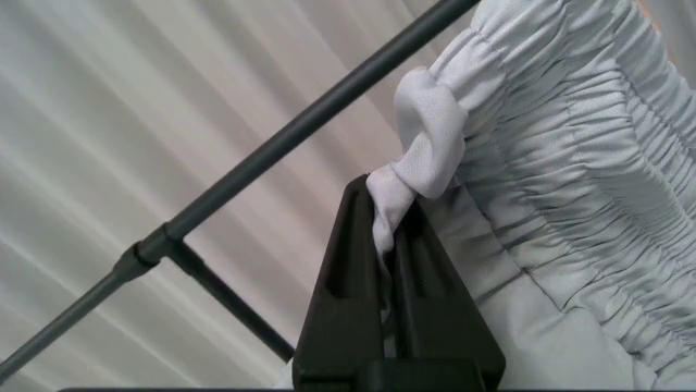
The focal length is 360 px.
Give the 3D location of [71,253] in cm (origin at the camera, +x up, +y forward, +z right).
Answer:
(-16.7, 112.1, -87.3)

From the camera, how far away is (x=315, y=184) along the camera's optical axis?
40.77 inches

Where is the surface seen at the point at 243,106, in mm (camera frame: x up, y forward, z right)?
(249, 927, -265)

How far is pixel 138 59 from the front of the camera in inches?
34.43

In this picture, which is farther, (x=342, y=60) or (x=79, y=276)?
(x=79, y=276)

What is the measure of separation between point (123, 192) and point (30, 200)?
287 millimetres

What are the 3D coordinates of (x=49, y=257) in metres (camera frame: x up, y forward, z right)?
(-0.182, 1.128, -0.949)

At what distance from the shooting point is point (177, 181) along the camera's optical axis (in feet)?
3.350

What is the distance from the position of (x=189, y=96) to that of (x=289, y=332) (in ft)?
2.674

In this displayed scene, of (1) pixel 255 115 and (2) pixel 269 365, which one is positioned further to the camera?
(2) pixel 269 365

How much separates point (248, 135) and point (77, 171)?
0.515 metres

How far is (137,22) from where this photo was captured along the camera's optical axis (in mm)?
839

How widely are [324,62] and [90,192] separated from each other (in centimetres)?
78.3

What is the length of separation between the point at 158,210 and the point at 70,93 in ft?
1.245

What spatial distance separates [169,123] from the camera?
3.106 ft

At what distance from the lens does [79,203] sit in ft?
3.430

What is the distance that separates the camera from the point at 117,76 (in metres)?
0.894

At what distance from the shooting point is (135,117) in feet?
3.080

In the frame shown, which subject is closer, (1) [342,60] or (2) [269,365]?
(1) [342,60]

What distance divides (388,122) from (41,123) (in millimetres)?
942

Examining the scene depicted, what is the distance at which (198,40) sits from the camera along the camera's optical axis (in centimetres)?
85.7
